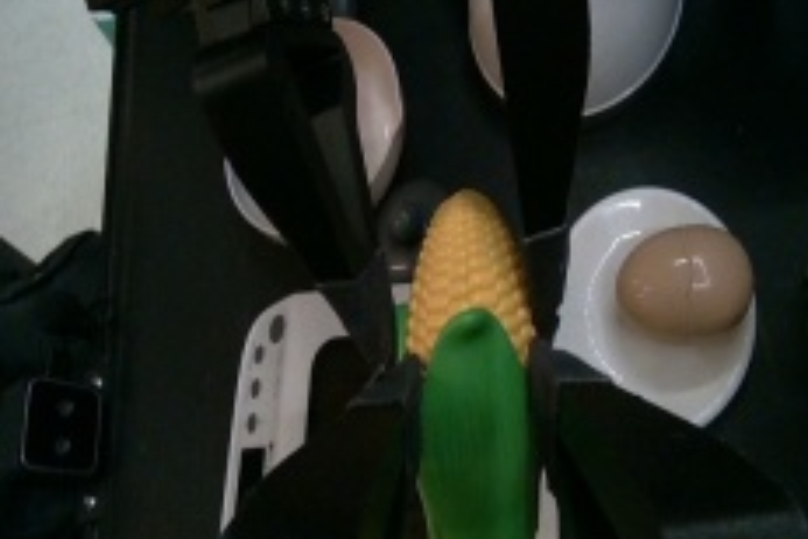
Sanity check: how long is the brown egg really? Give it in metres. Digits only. 0.055
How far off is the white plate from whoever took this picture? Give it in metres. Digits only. 0.254
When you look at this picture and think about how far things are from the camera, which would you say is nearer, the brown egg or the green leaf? green leaf
